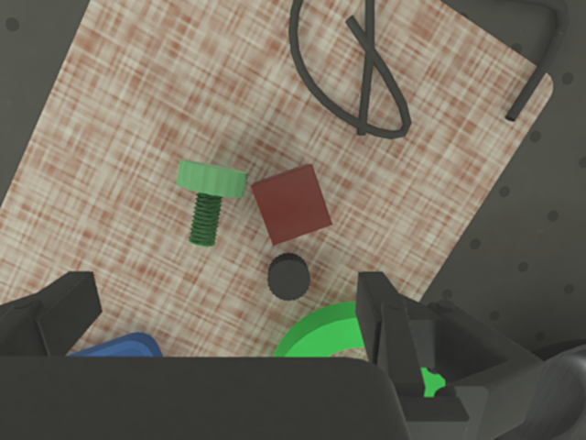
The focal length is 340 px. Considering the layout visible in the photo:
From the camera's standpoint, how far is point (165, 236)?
21.8 cm

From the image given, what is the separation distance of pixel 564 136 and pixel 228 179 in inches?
8.51

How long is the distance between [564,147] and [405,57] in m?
0.12

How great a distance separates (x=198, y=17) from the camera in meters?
0.20

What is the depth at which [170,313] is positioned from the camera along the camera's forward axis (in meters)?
0.23

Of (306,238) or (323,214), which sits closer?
(323,214)

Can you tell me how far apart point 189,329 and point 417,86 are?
216 mm

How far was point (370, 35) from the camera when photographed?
198 millimetres

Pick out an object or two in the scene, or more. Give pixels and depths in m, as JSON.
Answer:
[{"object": "cube", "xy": [291, 203], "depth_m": 0.183}, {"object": "bolt", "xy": [208, 203], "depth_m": 0.190}, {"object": "cap", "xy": [288, 277], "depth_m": 0.209}]

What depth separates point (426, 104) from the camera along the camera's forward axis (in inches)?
8.32

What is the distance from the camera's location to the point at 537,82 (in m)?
0.21

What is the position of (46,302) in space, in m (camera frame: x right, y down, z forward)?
(-0.077, 0.026, 0.105)

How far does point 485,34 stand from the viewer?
8.11 inches

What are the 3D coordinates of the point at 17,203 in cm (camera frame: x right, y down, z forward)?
(-17.1, -1.1, 21.0)

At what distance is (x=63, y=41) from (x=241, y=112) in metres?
0.11

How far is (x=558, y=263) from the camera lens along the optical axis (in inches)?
9.23
